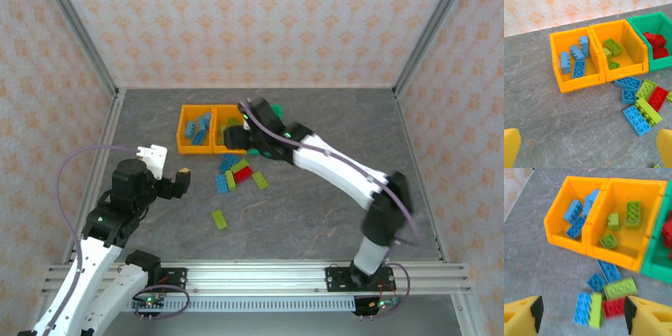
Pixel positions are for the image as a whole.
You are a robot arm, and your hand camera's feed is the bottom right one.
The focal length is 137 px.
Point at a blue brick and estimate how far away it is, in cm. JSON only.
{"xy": [583, 307], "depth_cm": 29.4}
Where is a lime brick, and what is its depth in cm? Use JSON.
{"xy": [620, 288], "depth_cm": 29.0}
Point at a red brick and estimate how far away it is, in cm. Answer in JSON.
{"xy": [613, 306], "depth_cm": 27.1}
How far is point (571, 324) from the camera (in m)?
0.310
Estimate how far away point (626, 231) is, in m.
0.334
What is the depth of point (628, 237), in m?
0.327
